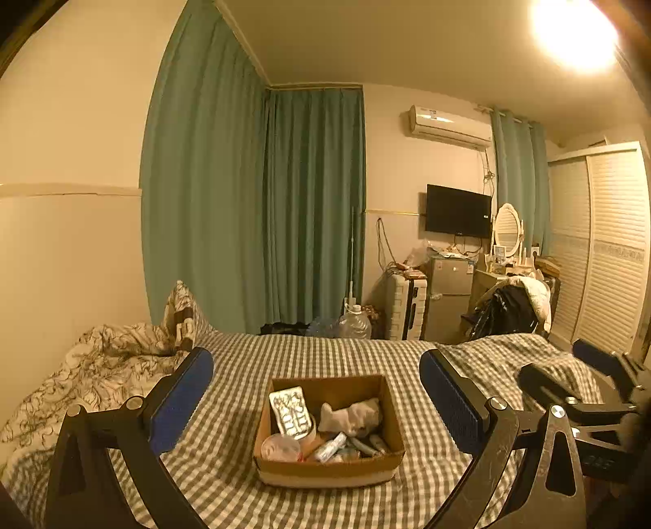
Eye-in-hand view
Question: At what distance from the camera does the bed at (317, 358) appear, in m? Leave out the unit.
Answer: 0.675

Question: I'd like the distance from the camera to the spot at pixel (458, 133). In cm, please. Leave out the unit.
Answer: 179.5

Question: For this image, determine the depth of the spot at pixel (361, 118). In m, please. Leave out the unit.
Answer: 2.024

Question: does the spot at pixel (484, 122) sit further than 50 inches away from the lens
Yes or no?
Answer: yes

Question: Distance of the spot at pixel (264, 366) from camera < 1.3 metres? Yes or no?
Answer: yes

